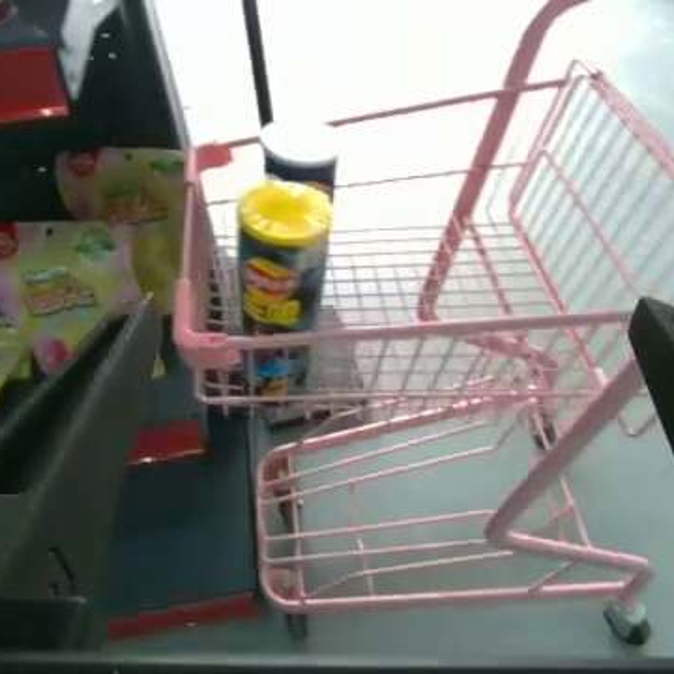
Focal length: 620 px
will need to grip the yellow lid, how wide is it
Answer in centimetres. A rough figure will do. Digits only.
6

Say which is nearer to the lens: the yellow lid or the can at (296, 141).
yellow lid

